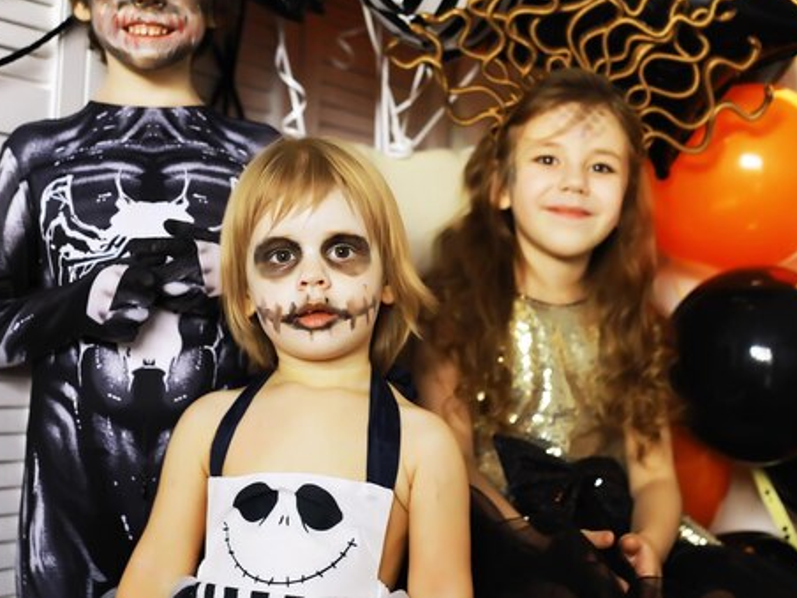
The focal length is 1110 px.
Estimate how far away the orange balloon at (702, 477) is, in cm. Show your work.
Edge pixels: (683, 426), (703, 527)
Actual span ≈ 18.3 cm
Apparent span = sqrt((703 - 683)^2 + (527 - 426)^2) = 103 px
Depth = focal length * actual span / apparent span = 1110 * 18.3 / 103 = 197.2 cm
